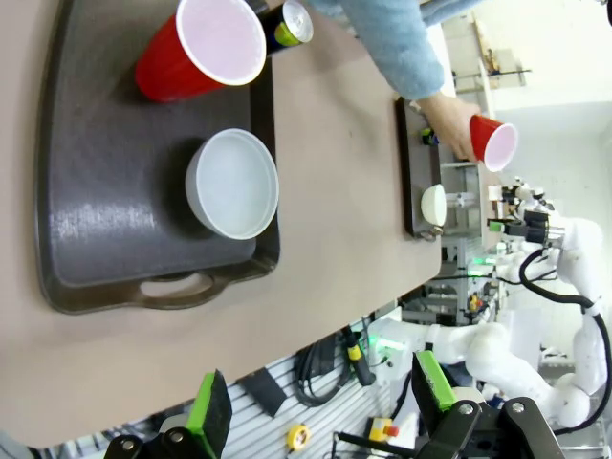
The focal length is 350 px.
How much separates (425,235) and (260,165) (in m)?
0.67

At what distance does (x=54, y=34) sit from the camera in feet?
0.70

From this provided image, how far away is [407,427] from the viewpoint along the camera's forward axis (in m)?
1.07

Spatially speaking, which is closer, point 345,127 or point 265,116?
point 265,116

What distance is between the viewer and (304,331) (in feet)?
1.78

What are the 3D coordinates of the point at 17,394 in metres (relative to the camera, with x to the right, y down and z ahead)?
(-0.240, 0.134, 0.202)

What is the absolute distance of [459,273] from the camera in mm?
2227

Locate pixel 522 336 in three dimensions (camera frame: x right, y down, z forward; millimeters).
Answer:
(1836, 812, 2349)

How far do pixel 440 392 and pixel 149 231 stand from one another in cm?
30.8

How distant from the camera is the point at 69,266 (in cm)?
26.1

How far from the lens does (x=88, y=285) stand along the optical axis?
27.7 centimetres

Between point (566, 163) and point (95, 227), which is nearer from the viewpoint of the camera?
point (95, 227)

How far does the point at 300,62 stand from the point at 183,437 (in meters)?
0.56

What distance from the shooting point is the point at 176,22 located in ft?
0.71

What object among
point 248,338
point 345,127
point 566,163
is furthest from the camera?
point 566,163

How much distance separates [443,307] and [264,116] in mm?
2547

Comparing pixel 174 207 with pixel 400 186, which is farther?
pixel 400 186

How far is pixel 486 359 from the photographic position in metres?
0.78

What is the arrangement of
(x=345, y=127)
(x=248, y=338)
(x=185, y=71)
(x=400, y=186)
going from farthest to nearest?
1. (x=400, y=186)
2. (x=345, y=127)
3. (x=248, y=338)
4. (x=185, y=71)

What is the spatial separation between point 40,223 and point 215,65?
8.53 inches

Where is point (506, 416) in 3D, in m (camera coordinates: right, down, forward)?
(0.061, 0.053, 0.080)

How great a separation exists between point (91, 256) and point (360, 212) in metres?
0.51

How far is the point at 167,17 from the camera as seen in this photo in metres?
0.33
